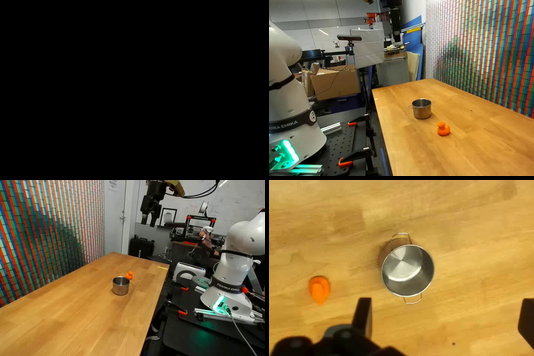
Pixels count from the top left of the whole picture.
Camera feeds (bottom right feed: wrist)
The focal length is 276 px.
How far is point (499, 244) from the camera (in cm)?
55.6
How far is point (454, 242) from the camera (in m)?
0.539
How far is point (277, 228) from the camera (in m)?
0.479
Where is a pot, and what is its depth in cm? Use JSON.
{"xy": [408, 272], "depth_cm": 54.1}
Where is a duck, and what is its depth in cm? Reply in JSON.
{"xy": [319, 289], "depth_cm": 49.4}
